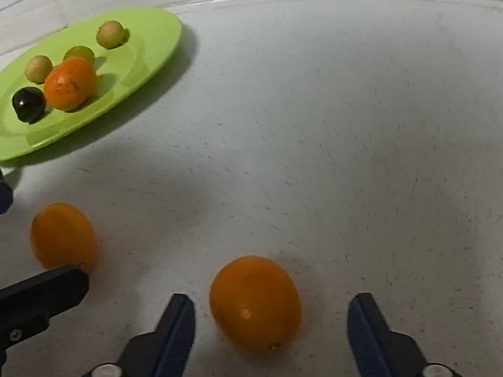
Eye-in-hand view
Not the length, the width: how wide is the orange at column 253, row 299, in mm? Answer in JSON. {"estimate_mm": 29}
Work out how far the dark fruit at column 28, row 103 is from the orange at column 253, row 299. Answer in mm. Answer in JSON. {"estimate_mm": 233}
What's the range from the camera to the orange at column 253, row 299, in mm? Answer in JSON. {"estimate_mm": 117}
